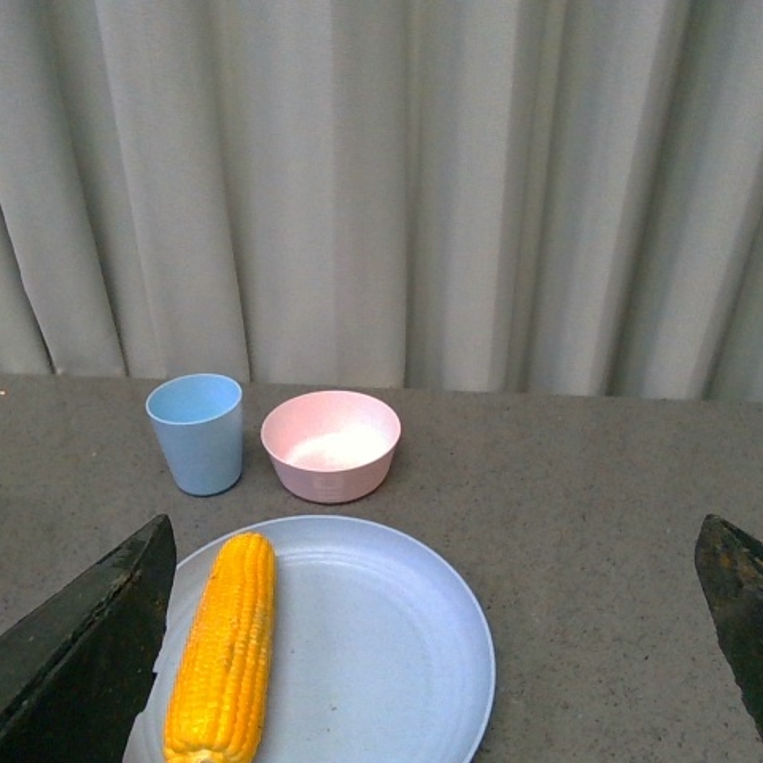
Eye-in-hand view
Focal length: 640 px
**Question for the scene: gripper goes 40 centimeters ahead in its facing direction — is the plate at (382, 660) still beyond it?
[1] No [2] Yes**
[1]

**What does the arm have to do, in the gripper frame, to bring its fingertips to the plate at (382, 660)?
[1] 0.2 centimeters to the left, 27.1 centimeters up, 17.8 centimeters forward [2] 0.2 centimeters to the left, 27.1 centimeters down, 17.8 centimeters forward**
[2]

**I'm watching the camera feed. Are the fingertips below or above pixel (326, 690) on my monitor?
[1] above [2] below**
[1]

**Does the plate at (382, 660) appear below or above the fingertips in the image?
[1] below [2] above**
[1]

